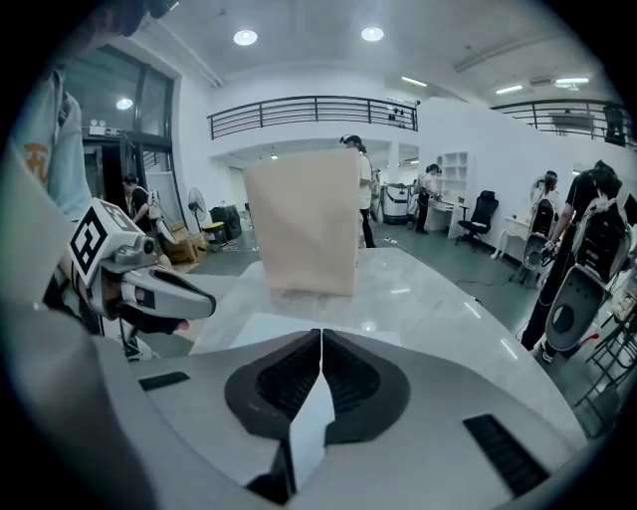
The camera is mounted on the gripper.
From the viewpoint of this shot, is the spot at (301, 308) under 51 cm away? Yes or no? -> yes
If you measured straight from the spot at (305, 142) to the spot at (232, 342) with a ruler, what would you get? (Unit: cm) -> around 461.9 cm
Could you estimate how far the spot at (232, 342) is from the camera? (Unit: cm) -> around 24.6 cm
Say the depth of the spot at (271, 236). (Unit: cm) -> around 33.6 cm
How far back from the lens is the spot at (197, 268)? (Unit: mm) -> around 2063 mm
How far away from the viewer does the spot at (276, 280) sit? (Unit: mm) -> around 394 mm
